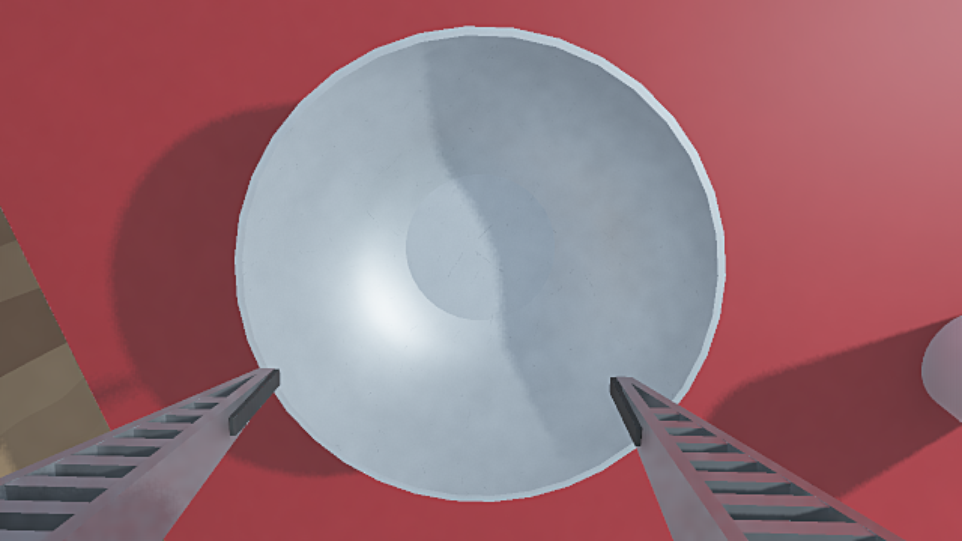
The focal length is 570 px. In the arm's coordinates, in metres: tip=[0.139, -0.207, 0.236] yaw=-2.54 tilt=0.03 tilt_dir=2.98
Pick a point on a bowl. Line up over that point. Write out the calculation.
Bowl: at (478, 262)
Spot straight below the gripper: (464, 244)
Offset right in the picture ≈ 0.008 m
Offset up in the picture ≈ -0.010 m
Picture right, in the arm's axes = (cos(yaw), sin(yaw)) = (cos(-2.54), sin(-2.54)) = (-0.824, -0.566)
Picture up, in the arm's axes = (-sin(yaw), cos(yaw)) = (0.566, -0.824)
Move = offset right · picture right + offset up · picture up = 0.008 · (-0.824, -0.566) + (-0.010) · (0.566, -0.824) = (-0.012, 0.004) m
New position = tip + move = (0.139, -0.207) + (-0.012, 0.004) = (0.127, -0.203) m
Distance to move = √((-0.012)² + 0.004²) = 0.013 m
Lined up before moving (within 0.02 m)? 0.013 < 0.02, so yes
